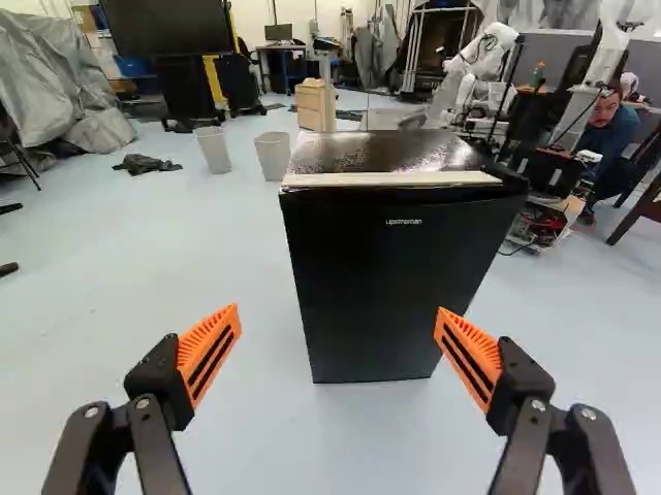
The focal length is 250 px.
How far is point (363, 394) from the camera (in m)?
0.935
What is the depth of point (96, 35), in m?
3.341
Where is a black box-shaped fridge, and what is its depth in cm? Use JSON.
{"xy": [398, 216], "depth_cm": 48.0}
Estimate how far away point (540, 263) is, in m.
1.498
